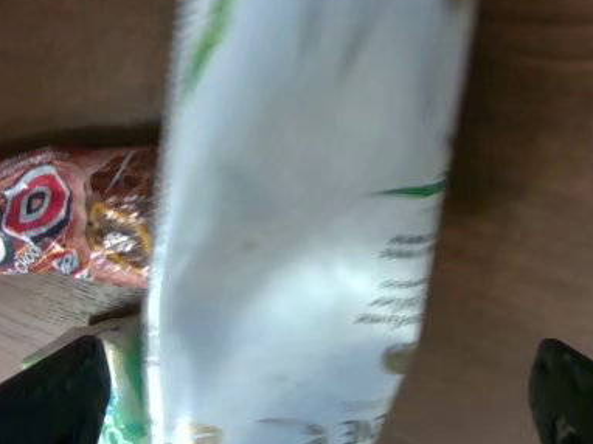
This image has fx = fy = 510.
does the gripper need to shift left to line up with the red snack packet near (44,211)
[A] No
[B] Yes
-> B
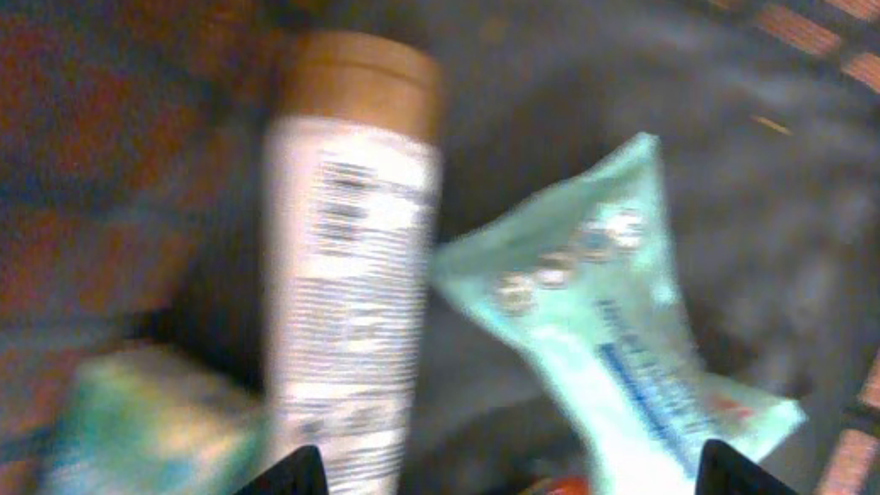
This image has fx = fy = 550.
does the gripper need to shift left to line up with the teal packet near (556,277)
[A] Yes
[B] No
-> B
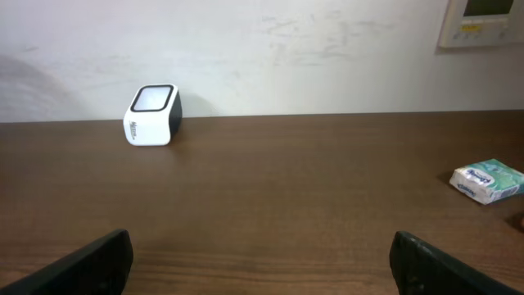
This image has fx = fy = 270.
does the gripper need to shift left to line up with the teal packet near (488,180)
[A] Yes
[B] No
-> B
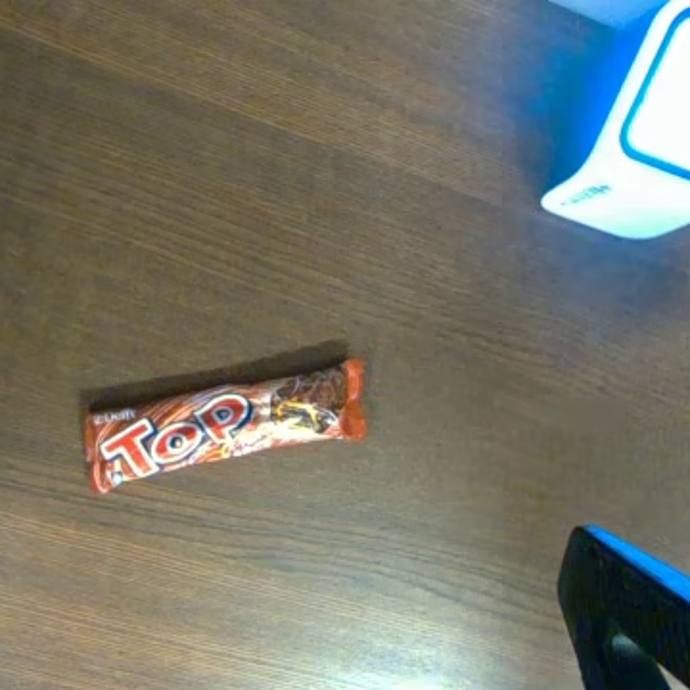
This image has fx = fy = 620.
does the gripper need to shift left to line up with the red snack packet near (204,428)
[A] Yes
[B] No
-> A
